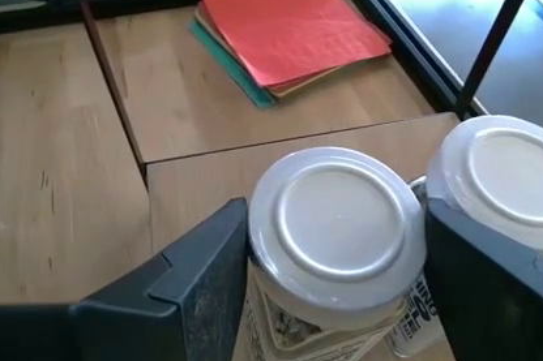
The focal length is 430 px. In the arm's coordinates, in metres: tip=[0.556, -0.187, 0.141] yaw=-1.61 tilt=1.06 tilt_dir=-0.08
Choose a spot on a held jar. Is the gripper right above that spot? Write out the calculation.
Held jar: pixel (336, 215)
Spot straight below the gripper: (337, 217)
Error right in the picture ~ -0.001 m
Error up in the picture ~ -0.003 m
Picture right, in the arm's axes = (cos(yaw), sin(yaw)) = (cos(-1.61), sin(-1.61)) = (-0.039, -0.999)
Picture up, in the arm's axes = (-sin(yaw), cos(yaw)) = (0.999, -0.039)
Move = error right * picture right + error up * picture up = -0.001 * (-0.039, -0.999) + (-0.003) * (0.999, -0.039) = (-0.003, 0.001) m
Goal = tip + move = (0.556, -0.187) + (-0.003, 0.001) = (0.553, -0.186) m
Distance to move = sqrt((-0.003)**2 + 0.001**2) = 0.003 m
Lined up (within 0.02 m)? 0.003 < 0.02, so yes
